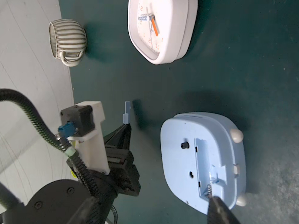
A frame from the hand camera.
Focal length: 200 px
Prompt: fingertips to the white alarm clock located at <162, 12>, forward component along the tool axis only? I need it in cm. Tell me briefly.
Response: 16.5cm ahead.

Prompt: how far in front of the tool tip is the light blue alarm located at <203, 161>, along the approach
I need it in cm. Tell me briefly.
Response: 9.2cm in the pointing direction.

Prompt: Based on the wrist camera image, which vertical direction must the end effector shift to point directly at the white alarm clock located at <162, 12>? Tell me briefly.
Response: Up, toward the white alarm clock located at <162, 12>.

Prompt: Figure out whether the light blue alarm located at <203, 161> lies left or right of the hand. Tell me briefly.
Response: Right for the light blue alarm located at <203, 161>.

